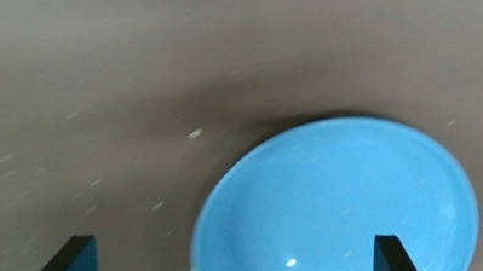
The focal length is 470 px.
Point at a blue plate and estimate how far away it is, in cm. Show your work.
Location: (288, 226)
Edge pixels: (194, 235), (476, 235)
Span in the image = 476 - 194 = 282 px
Real span: about 19.9 cm
Distance = focal length * real span / span in the image = 470 * 19.9 / 282 = 33.2 cm
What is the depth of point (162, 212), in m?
0.332
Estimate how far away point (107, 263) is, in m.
0.340
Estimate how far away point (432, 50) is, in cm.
31.4
